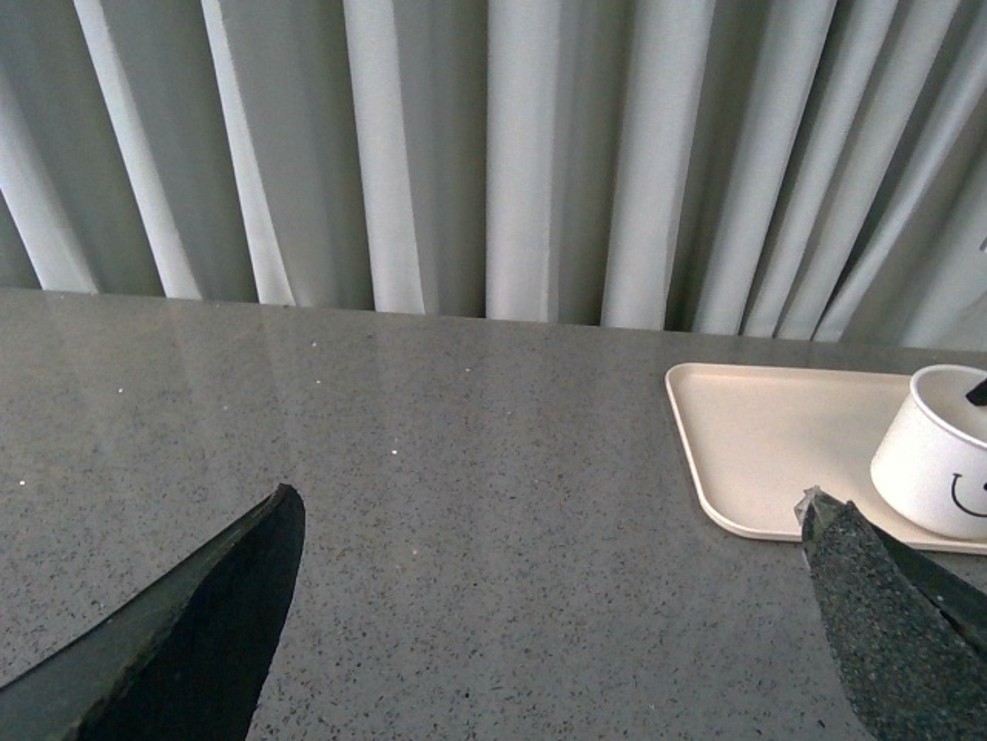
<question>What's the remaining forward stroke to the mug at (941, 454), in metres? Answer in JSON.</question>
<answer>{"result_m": 0.24}</answer>
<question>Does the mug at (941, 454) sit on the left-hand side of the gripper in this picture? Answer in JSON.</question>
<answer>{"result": false}</answer>
